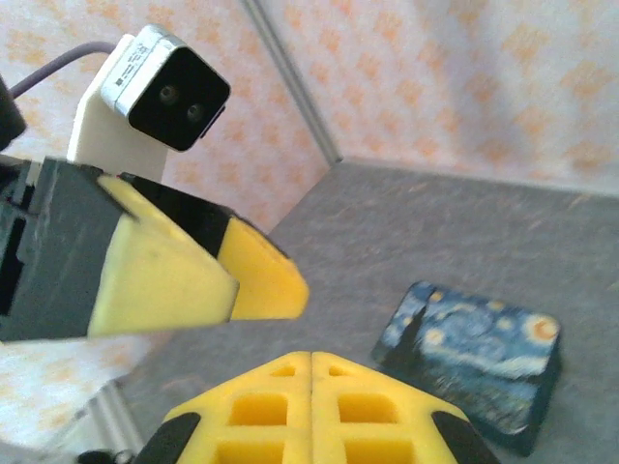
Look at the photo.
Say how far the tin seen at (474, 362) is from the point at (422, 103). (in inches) Just about 19.3 in.
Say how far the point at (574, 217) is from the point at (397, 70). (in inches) Just about 15.1 in.
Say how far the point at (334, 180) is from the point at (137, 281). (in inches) Just about 32.5 in.
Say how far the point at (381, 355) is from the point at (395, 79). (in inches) Just about 20.1 in.
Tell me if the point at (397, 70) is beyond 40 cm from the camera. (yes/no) Yes
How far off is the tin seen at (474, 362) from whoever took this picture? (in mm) I'd say 395 mm.
